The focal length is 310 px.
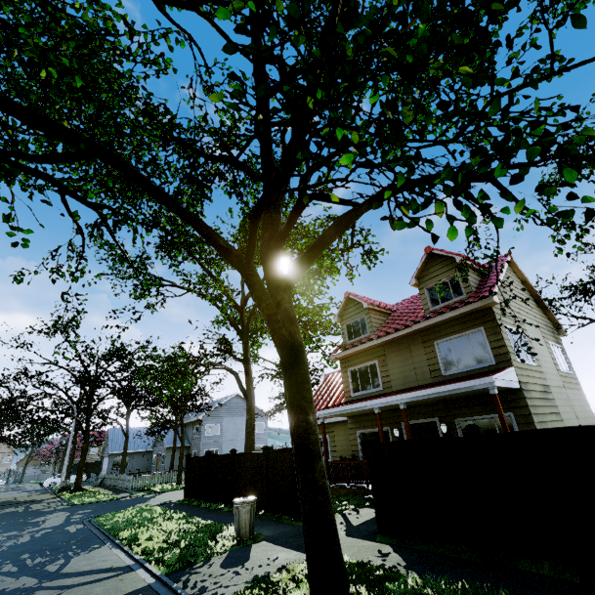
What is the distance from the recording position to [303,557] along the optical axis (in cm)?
669

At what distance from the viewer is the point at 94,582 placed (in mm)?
6730

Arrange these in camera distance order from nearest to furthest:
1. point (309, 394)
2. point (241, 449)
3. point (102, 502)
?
point (309, 394), point (102, 502), point (241, 449)

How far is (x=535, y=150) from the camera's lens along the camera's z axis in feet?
8.42

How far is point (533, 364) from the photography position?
38.2 ft

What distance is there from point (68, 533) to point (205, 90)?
57.7ft

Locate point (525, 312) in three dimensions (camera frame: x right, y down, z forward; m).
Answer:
(10.10, 0.67, 13.69)

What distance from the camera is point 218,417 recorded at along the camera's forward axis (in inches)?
1662

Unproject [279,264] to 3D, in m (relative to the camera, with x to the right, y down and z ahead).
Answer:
(-0.39, -0.73, 6.96)

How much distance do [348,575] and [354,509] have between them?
5289 mm

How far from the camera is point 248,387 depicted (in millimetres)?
20286

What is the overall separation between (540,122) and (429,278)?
11483 millimetres

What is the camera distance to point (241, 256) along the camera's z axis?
6163mm

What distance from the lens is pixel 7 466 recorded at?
78.4 metres

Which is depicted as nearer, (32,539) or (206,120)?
(206,120)

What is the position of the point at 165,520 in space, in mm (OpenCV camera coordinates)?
(-4946, 8375, 11722)

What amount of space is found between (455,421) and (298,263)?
916cm

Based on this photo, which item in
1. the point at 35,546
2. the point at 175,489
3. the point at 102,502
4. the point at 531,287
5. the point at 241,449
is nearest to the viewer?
the point at 35,546

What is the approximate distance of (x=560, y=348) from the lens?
15.2 meters

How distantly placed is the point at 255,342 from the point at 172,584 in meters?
21.0

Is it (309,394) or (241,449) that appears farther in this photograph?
(241,449)

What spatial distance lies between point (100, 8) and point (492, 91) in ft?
38.7

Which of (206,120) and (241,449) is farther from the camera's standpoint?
(241,449)
